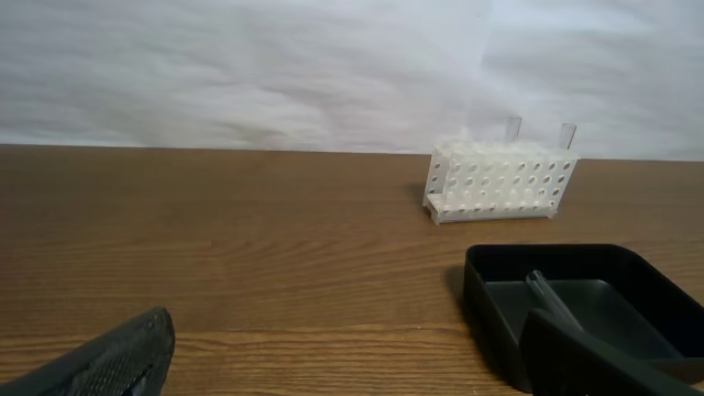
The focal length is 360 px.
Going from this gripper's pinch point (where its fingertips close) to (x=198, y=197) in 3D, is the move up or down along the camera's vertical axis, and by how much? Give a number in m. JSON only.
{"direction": "up", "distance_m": 0.038}

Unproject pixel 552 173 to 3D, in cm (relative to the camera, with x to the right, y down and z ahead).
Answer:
(26.3, -3.3, 44.8)

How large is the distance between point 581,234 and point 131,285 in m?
0.528

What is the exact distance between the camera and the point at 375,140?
0.637 metres

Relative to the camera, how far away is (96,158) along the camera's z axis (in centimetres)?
56.2

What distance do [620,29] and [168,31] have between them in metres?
0.709

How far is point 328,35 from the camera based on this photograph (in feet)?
1.777

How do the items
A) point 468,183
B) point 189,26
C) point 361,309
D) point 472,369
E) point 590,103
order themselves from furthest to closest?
point 590,103 > point 189,26 > point 468,183 > point 361,309 > point 472,369

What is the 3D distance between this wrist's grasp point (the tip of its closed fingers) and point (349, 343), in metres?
0.217

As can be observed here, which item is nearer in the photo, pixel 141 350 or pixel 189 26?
pixel 141 350

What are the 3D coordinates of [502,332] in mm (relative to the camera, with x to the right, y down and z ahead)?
(125, 106, 280)

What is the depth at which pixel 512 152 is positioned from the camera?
441mm

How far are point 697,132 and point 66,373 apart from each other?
3.191ft

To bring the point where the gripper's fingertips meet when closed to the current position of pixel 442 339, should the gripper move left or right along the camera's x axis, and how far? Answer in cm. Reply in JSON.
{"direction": "right", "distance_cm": 8.5}

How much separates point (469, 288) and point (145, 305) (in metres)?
0.299

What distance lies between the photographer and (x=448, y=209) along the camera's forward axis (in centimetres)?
45.0

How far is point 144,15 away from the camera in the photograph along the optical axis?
20.10 inches

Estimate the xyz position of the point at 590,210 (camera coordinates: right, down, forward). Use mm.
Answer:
(359, 17, 516)

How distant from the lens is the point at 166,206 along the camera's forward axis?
18.05 inches

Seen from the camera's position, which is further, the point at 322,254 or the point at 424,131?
the point at 424,131

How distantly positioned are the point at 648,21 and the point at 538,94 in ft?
0.617

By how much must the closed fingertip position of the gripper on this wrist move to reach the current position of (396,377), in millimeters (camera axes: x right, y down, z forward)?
(40, 102, 177)

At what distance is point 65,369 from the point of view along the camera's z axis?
0.066 m

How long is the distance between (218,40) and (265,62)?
7.5 centimetres

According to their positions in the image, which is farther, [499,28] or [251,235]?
[499,28]

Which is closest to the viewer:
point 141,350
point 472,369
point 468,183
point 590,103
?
point 141,350

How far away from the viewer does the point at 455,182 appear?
0.433 meters
